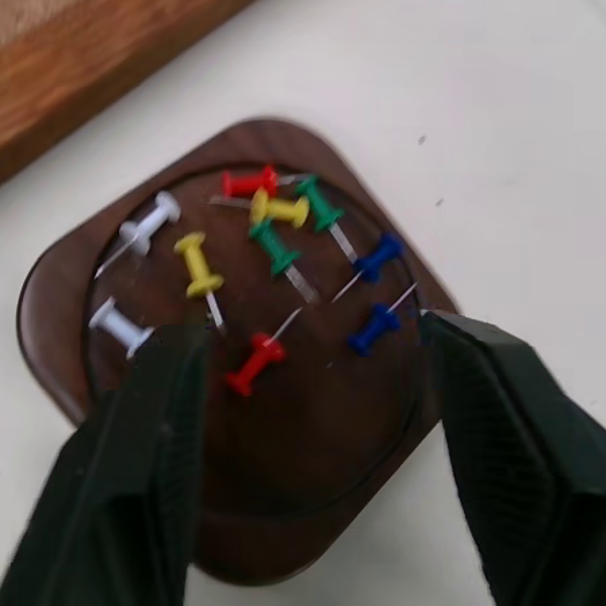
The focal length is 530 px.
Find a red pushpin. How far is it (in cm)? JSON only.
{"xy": [268, 352], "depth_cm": 13.0}
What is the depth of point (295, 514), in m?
0.120
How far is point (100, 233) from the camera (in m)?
0.124
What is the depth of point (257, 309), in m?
0.135
